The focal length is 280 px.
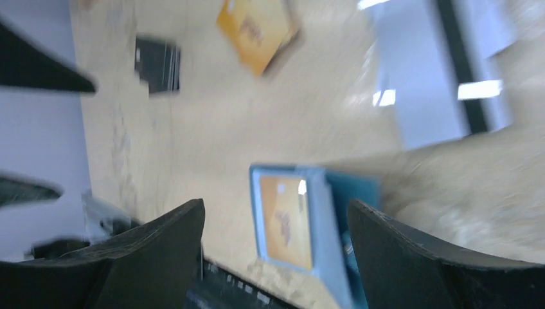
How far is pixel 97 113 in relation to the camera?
56.7cm

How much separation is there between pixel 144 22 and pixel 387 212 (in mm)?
409

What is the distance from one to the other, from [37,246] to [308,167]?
1.395 feet

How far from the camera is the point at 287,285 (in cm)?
28.7

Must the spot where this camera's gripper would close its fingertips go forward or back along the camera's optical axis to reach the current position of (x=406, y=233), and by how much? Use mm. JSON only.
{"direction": "back", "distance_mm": 53}

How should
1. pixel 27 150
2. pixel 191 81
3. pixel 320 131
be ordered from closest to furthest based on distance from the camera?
pixel 320 131, pixel 191 81, pixel 27 150

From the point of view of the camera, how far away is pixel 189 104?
0.35 m

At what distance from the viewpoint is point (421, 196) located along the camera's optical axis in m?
0.19

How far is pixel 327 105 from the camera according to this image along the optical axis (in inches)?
9.08

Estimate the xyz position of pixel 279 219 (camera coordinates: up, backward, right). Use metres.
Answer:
(-0.058, -0.264, 0.002)

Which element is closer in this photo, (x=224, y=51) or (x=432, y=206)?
(x=432, y=206)

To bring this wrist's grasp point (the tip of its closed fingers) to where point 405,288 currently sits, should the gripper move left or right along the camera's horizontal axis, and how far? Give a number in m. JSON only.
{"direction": "right", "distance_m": 0.039}

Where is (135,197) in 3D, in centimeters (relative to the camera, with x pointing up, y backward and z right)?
(-7.0, -50.0, -25.7)

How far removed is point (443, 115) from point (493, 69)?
0.04m

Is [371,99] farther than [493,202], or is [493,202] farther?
[371,99]

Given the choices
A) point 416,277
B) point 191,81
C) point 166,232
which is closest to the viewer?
point 416,277

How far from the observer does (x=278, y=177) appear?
0.26m

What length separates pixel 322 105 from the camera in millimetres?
234

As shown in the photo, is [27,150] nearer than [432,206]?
No

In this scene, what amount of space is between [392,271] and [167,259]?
0.252ft

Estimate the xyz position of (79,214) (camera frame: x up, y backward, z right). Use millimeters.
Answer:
(-140, -689, -496)

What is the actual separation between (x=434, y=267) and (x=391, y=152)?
0.15 meters

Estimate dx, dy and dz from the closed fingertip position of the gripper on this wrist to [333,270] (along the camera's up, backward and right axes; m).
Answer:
(-0.053, -0.048, 0.041)

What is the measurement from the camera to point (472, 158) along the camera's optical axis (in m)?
0.17

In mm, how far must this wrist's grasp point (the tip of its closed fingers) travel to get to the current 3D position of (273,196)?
118

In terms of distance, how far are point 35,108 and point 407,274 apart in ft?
2.54

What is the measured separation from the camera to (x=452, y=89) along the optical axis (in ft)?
0.52
